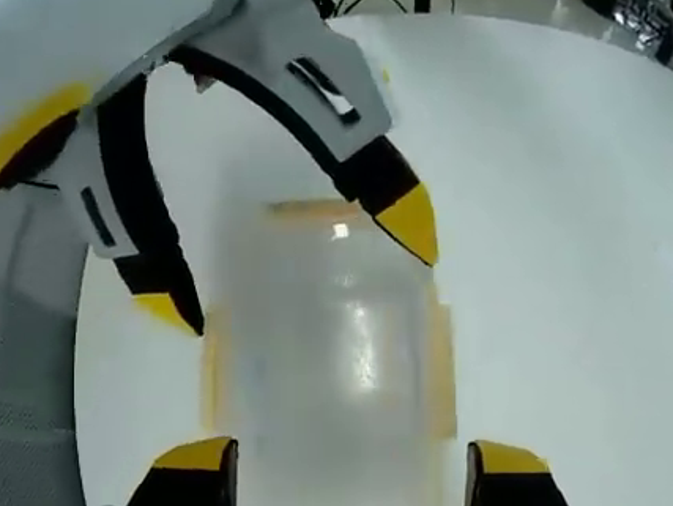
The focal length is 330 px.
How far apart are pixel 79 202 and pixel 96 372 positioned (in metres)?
0.20

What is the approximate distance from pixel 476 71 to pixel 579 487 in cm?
43.0

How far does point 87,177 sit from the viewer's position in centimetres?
9.2

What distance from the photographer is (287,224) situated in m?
0.26

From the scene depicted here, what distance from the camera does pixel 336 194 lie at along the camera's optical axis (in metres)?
0.27

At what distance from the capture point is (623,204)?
0.774ft

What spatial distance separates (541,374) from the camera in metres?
0.18

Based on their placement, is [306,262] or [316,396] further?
[306,262]

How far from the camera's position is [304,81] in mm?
81

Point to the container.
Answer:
(330,368)

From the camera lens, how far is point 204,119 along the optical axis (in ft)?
1.12

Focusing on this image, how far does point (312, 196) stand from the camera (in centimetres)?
26.8

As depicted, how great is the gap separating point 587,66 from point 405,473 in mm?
584

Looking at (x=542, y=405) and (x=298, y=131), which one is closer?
(x=298, y=131)

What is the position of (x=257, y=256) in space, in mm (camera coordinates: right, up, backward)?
(-60, -2, -250)

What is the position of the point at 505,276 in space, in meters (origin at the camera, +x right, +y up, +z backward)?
(0.122, -0.015, -0.220)

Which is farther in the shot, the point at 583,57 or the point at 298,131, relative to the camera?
the point at 583,57

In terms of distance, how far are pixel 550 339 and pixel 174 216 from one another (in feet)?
1.07
